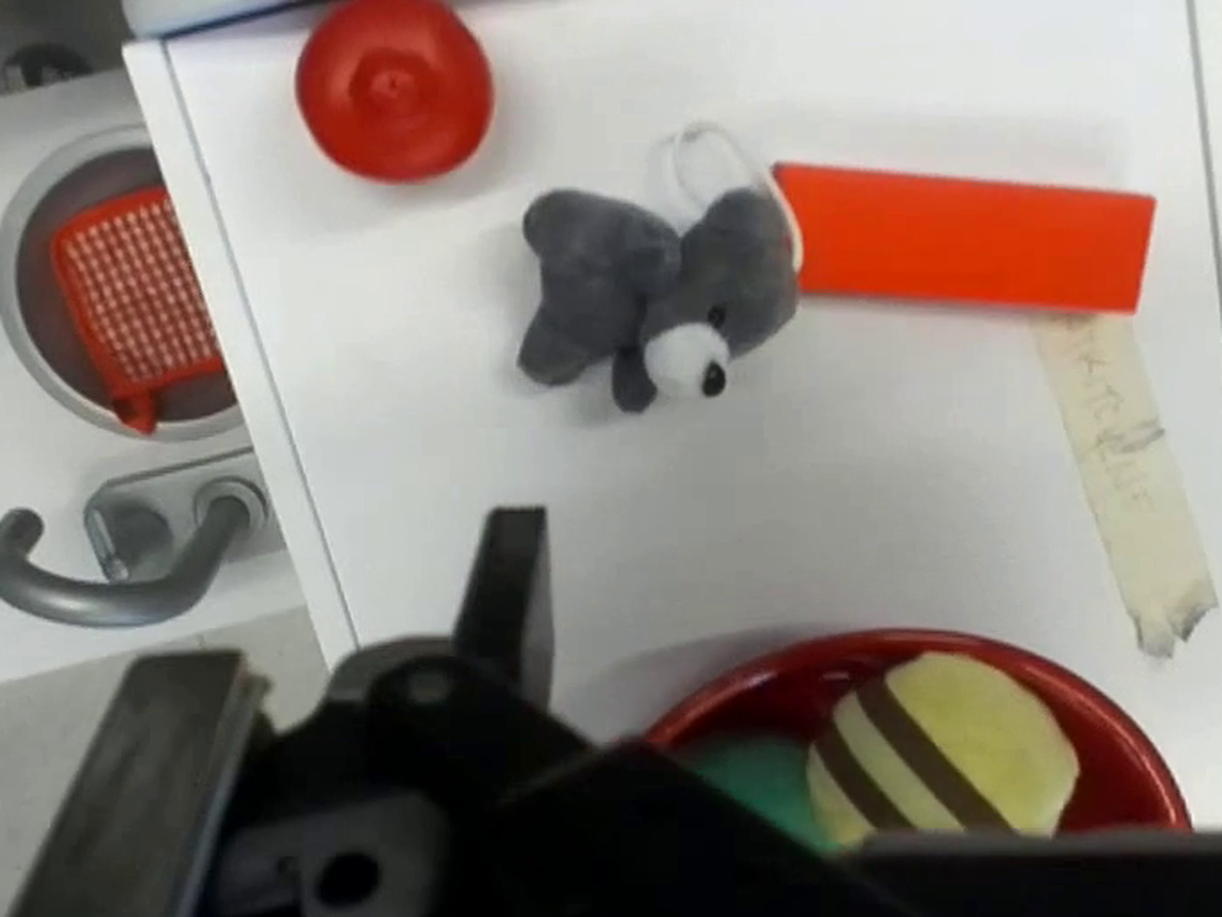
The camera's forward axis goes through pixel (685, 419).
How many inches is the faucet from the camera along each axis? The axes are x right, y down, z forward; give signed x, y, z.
(-9.5, 3.1, 22.0)
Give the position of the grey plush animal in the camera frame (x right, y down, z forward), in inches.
(-0.6, -1.1, 11.5)
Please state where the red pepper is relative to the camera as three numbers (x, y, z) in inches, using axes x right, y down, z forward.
(-2.2, -2.6, 10.4)
